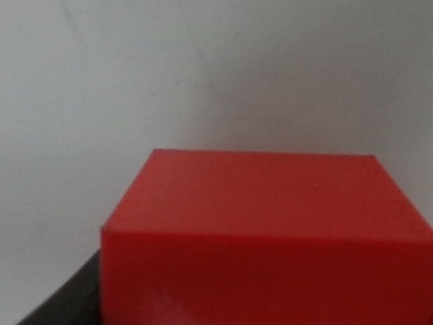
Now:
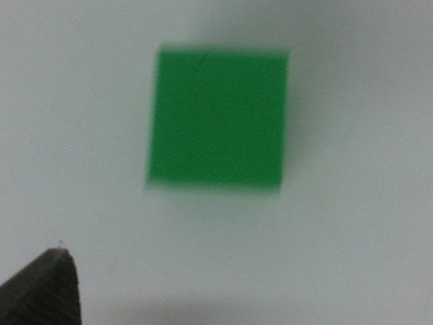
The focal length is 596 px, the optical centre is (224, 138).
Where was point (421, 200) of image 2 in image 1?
out of view
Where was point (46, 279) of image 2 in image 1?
on the gripper
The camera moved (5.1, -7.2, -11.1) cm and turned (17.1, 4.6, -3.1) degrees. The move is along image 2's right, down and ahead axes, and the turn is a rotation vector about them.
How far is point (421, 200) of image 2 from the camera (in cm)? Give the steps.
In image 1: out of view, so can't triangulate
Depth by eye ≈ 26.4 cm
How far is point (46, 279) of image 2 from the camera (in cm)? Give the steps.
In image 1: it moves with the camera, so can't triangulate
Depth by eye ≈ 10.0 cm
